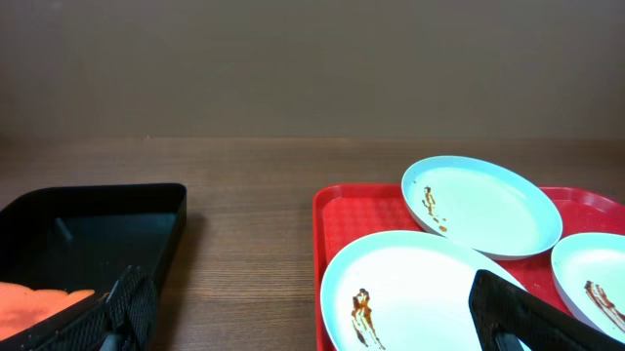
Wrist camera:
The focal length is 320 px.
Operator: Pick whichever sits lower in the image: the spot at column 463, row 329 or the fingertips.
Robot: the spot at column 463, row 329
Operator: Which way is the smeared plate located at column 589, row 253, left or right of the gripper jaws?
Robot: right
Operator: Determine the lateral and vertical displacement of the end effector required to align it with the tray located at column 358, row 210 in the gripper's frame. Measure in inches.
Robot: 2.3 in right, 5.8 in down
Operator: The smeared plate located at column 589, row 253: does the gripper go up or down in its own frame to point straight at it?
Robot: down
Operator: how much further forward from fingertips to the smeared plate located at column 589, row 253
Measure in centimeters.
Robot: 20.1 cm
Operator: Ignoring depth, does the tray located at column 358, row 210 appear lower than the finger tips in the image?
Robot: no
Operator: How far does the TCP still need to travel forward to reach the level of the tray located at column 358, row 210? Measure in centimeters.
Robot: 28.1 cm
